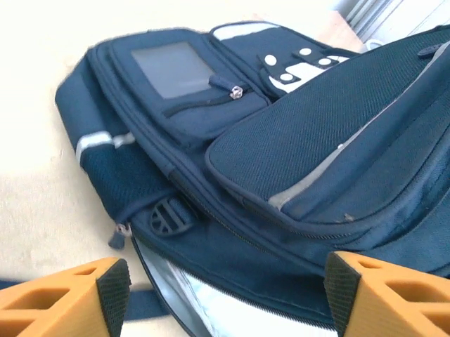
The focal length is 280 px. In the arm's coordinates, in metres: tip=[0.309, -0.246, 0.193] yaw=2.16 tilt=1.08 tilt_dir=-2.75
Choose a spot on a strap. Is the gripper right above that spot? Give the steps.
Strap: pixel (145, 305)
Where the gripper would land: (154, 317)
Gap right in the picture ~ -0.009 m
Gap up in the picture ~ 0.008 m
Picture right, in the arm's axes = (cos(yaw), sin(yaw)) = (cos(2.16), sin(2.16)) = (-0.556, 0.831)
Picture up, in the arm's axes = (-sin(yaw), cos(yaw)) = (-0.831, -0.556)
Move = gap right * picture right + gap up * picture up = -0.009 * (-0.556, 0.831) + 0.008 * (-0.831, -0.556) = (-0.002, -0.012) m
New position = tip + move = (0.309, -0.246) + (-0.002, -0.012) = (0.307, -0.258) m
Length of the move = sqrt((-0.002)**2 + (-0.012)**2) = 0.012 m
Lined up (within 0.02 m)? 0.012 < 0.02, so yes
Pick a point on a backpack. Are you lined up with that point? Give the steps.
Backpack: pixel (252, 149)
Where the gripper would land: (154, 317)
Gap right in the picture ~ 0.041 m
Gap up in the picture ~ 0.104 m
Picture right, in the arm's axes = (cos(yaw), sin(yaw)) = (cos(2.16), sin(2.16)) = (-0.556, 0.831)
Picture up, in the arm's axes = (-sin(yaw), cos(yaw)) = (-0.831, -0.556)
Move = gap right * picture right + gap up * picture up = 0.041 * (-0.556, 0.831) + 0.104 * (-0.831, -0.556) = (-0.109, -0.024) m
New position = tip + move = (0.309, -0.246) + (-0.109, -0.024) = (0.200, -0.270) m
Length of the move = sqrt((-0.109)**2 + (-0.024)**2) = 0.112 m
Lined up (within 0.02 m)? 0.112 >= 0.02, so no
